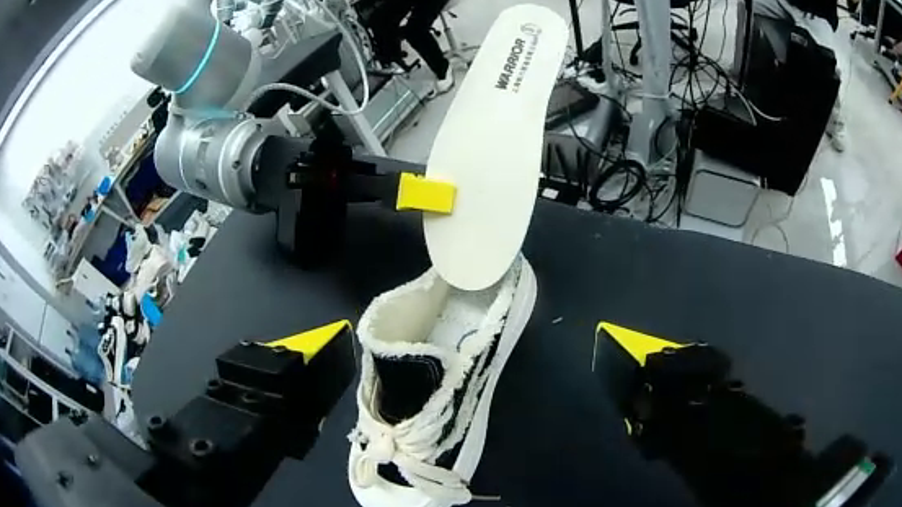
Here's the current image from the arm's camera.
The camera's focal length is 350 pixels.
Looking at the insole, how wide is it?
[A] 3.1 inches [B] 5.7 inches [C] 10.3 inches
[A]
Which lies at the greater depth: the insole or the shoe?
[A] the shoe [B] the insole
[B]
